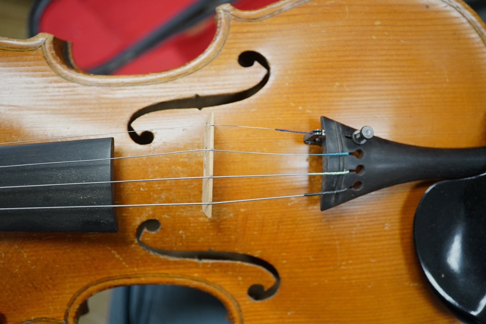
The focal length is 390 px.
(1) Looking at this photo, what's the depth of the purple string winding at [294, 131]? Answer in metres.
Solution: 0.164
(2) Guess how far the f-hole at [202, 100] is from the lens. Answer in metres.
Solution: 0.176
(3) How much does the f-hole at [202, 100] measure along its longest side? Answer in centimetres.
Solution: 6.9
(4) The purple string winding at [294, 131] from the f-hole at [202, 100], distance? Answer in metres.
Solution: 0.043
